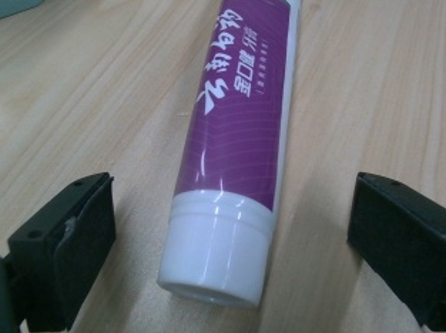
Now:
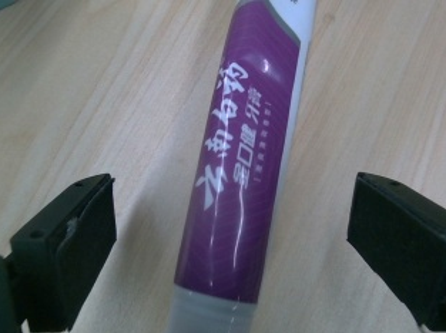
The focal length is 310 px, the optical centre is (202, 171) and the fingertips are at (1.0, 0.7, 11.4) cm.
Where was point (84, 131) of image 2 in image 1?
[85, 94]
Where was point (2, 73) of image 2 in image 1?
[14, 53]
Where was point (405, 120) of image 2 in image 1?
[406, 75]
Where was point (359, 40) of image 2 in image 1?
[346, 20]
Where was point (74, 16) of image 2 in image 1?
[86, 13]
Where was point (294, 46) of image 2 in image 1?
[284, 5]
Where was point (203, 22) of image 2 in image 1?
[200, 13]
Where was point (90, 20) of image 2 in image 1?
[99, 16]
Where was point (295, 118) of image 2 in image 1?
[294, 56]
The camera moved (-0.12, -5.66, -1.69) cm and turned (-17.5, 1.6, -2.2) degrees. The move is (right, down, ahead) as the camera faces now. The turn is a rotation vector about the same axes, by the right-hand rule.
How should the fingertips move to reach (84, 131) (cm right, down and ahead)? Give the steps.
In image 1: (85, 94)
Lens distortion: small
Without the rotation = (85, 94) rotated by (17.5, -1.6, 2.2) degrees = (63, -26)
Shift in y = -26 - 131 = -157 px
Pixels from centre = -26 - 171 = -197 px
Depth = (focal length * move down - pixels from centre * move ahead) / shift = (310 * (-5.66) - (-197) * (-1.69)) / (-157) = (-1754.6 - 332.93) / (-157) = -2087.53 / (-157) = 13.3 cm
Right of the camera = (x - centre x) * depth / focal length = (84 - 202) * 13.3 / 310 = -5.1 cm
Down from the camera = (y - centre y) * depth / focal length = (131 - 171) * 13.3 / 310 = -1.7 cm
From the fingertips = (right, down, depth) - fingertips = (-5.1, -1.7, 13.3) - (1.0, 0.7, 11.4) = (-6.1, -2.4, 1.9) cm
If I closed now, would that point be between the fingertips? no
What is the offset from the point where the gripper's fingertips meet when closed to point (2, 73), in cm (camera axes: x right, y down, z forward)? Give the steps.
In image 1: (14, 53)
Lens distortion: small
Without the rotation = (14, 53) rotated by (17.5, -1.6, 2.2) degrees = (-29, -88)
Shift in y = -88 - 73 = -161 px
Pixels from centre = -88 - 171 = -259 px
Depth = (focal length * move down - pixels from centre * move ahead) / shift = (310 * (-5.66) - (-259) * (-1.69)) / (-161) = (-1754.6 - 437.71) / (-161) = -2192.31 / (-161) = 13.6 cm
Right of the camera = (x - centre x) * depth / focal length = (2 - 202) * 13.6 / 310 = -8.8 cm
Down from the camera = (y - centre y) * depth / focal length = (73 - 171) * 13.6 / 310 = -4.3 cm
From the fingertips = (right, down, depth) - fingertips = (-8.8, -4.3, 13.6) - (1.0, 0.7, 11.4) = (-9.8, -5.0, 2.2) cm
If I closed now, would that point be between the fingertips? no
